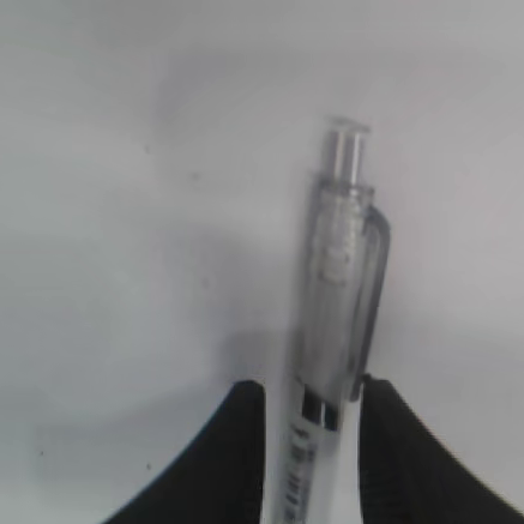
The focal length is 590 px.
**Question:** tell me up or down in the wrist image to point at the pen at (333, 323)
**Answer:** up

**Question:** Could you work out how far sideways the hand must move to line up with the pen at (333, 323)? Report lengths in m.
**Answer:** right by 0.004

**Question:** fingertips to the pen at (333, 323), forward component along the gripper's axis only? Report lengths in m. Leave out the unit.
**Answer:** 0.007

